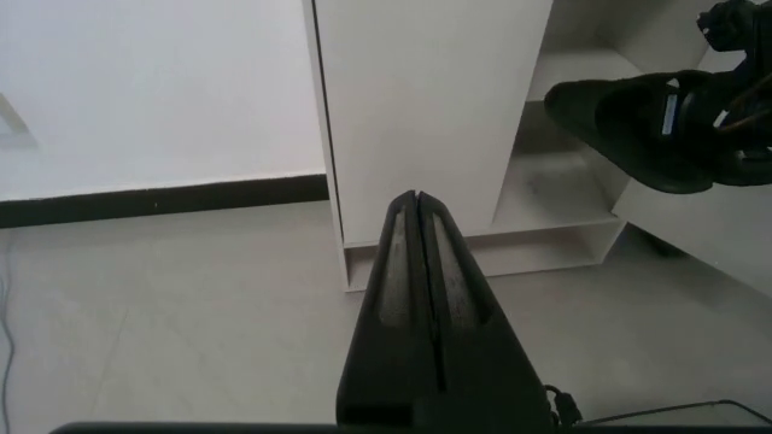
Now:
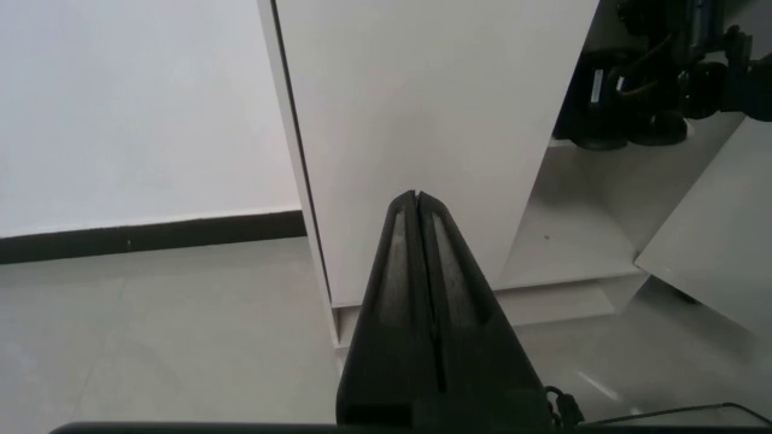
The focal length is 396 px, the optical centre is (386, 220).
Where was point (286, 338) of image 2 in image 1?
[302, 285]
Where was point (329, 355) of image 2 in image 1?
[339, 299]
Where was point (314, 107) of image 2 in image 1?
[341, 52]
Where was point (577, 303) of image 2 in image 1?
[562, 254]
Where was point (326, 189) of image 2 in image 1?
[347, 127]
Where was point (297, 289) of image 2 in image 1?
[310, 245]
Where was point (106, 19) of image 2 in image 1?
out of view
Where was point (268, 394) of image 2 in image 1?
[288, 331]
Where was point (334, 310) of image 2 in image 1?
[346, 251]
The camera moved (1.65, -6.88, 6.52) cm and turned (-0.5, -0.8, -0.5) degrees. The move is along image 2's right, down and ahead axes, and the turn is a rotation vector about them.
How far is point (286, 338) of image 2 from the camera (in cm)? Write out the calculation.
Same point in image 1: (302, 285)
Lens distortion: small
Corrected for the turn = (302, 285) rotated by (0.5, 0.8, 0.5) degrees = (307, 281)
Parallax in y = 281 − 338 = -57 px
Pixels from centre = 281 − 220 = 61 px
Depth = (focal length × move down − pixels from centre × move ahead) ÷ parallax = (396 × (-6.88) − 61 × 6.52) ÷ (-57) = (-2724.48 − 397.72) ÷ (-57) = -3122.2 ÷ (-57) = 54.8 cm
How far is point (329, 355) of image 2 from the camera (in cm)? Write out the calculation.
Same point in image 1: (339, 299)
Lens distortion: small
Corrected for the turn = (339, 299) rotated by (0.5, 0.8, 0.5) degrees = (344, 295)
Parallax in y = 295 − 355 = -60 px
Pixels from centre = 295 − 220 = 75 px
Depth = (focal length × move down − pixels from centre × move ahead) ÷ parallax = (396 × (-6.88) − 75 × 6.52) ÷ (-60) = (-2724.48 − 489) ÷ (-60) = -3213.48 ÷ (-60) = 53.6 cm
